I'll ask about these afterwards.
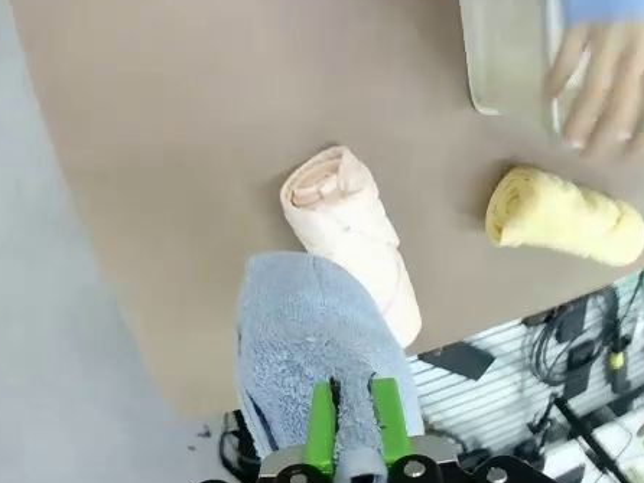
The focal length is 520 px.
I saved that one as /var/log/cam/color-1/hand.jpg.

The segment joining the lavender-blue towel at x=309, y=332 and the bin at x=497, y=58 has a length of 36.6 cm.
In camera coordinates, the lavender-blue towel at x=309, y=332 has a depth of 17.7 cm.
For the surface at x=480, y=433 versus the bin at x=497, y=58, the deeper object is the surface at x=480, y=433.
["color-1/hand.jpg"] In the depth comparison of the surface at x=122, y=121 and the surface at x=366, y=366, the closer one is the surface at x=366, y=366.
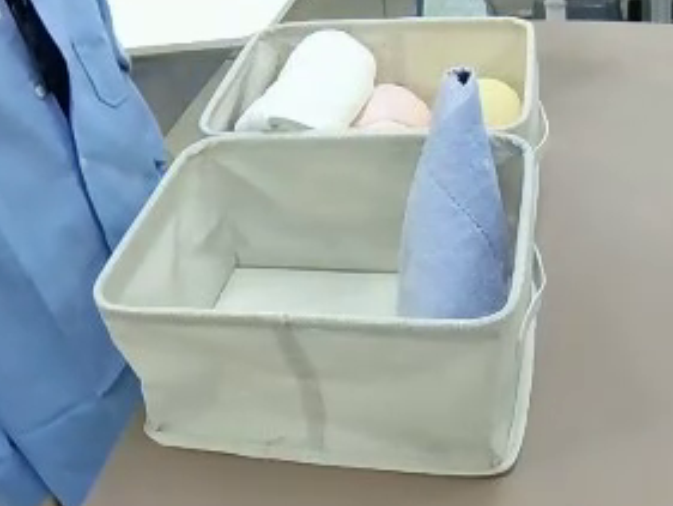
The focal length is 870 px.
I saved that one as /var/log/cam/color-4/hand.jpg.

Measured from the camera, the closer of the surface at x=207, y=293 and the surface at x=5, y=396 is the surface at x=5, y=396.
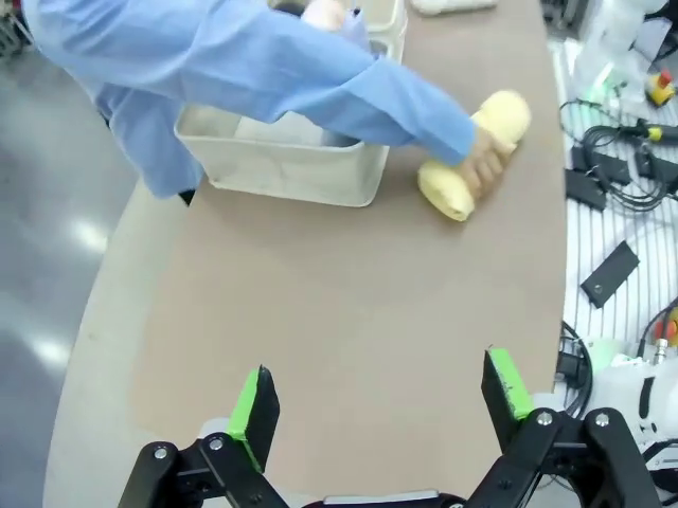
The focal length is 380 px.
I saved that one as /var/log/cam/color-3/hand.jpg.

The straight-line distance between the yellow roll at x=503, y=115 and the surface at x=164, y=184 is 59.8 cm.
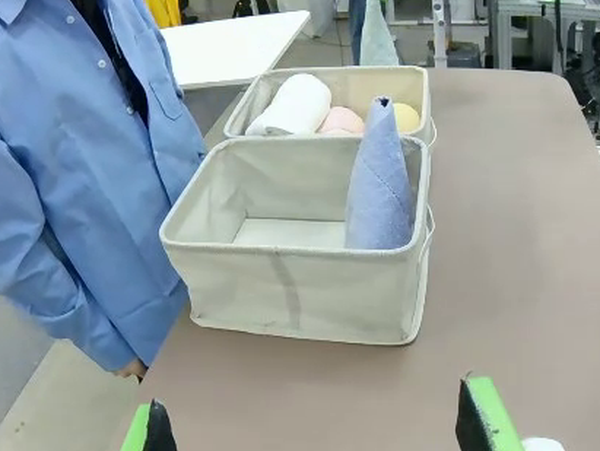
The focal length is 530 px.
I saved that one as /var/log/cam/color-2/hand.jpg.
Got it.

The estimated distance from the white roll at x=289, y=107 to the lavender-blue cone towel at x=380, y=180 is 24.8 cm.
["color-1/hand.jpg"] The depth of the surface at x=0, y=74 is 111.2 cm.
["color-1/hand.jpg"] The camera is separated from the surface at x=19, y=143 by 120.6 cm.
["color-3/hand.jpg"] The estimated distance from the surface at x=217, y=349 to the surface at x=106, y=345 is 129.9 cm.
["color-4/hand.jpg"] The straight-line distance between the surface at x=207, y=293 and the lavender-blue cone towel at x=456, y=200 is 24.4 cm.
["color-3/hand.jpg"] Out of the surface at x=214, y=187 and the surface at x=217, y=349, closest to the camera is the surface at x=217, y=349.
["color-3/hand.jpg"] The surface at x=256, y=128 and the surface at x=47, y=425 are 183.8 cm apart.
